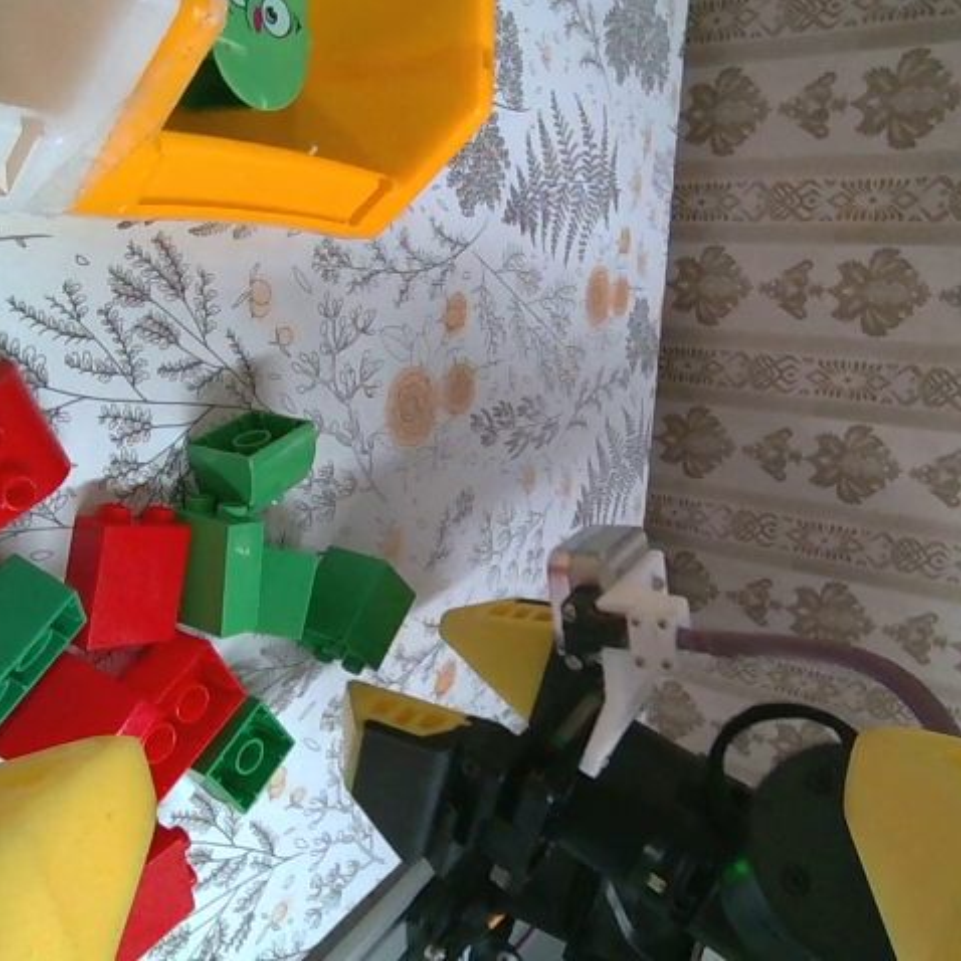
Prompt: Which side of the image centre is crowded by the green lego at pixel (250, 459), right or left?
Response: left

Prompt: If this photo were flipped top to bottom, which half would the part of the white container at pixel (35, 111) appear in, left or right?
Response: left

